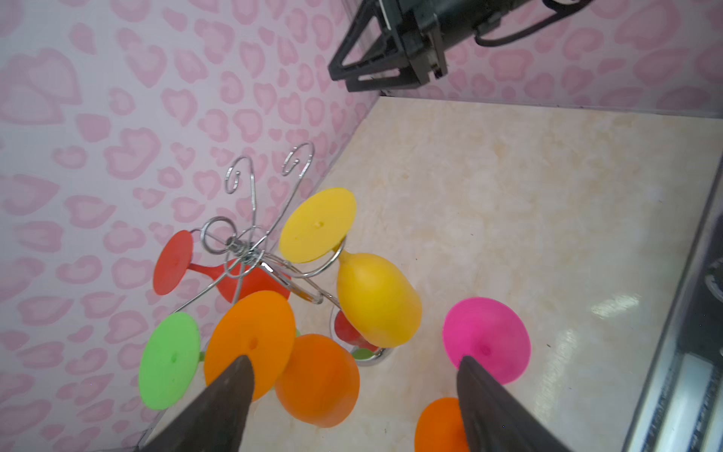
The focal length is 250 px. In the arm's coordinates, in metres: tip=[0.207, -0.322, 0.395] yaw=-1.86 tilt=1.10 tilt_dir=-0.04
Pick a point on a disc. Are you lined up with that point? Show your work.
Disc: at (317, 226)
Going straight down, the gripper lands at: (458, 393)
Error right in the picture ≈ -0.057 m
Error up in the picture ≈ 0.109 m
Picture right, in the arm's axes = (cos(yaw), sin(yaw)) = (cos(-1.86), sin(-1.86)) = (-0.285, -0.958)
Picture up, in the arm's axes = (-sin(yaw), cos(yaw)) = (0.958, -0.285)
Move = error right × picture right + error up × picture up = -0.057 × (-0.285, -0.958) + 0.109 × (0.958, -0.285) = (0.121, 0.024) m
New position = tip + move = (0.207, -0.322) + (0.121, 0.024) = (0.328, -0.298) m
Distance to move = √(0.121² + 0.024²) = 0.123 m
Lined up (within 0.02 m)? 0.123 ≥ 0.02, so no
